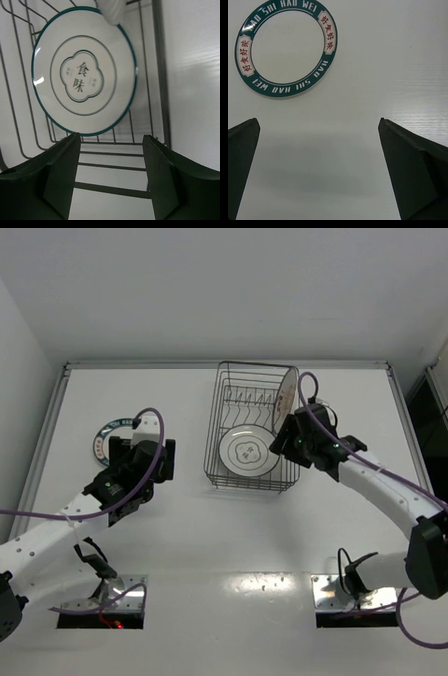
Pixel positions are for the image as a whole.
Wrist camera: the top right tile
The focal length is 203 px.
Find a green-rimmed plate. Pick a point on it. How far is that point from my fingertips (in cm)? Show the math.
Where the fingertips would meet: pixel (317, 123), depth ≈ 14.9 cm
Green-rimmed plate: pixel (286, 46), depth ≈ 34.7 cm
Ahead = object depth - fingertip depth = 34.7 - 14.9 = 19.8 cm
Right of the fingertips ≈ -6.2 cm
Down from the fingertips ≈ -10.7 cm
Straight-line distance = √(ahead² + right² + down²) = √(19.8² + (-6.2)² + (-10.7)²) = 23.3 cm
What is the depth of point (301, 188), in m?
0.299
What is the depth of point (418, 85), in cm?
29.2
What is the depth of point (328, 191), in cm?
29.0
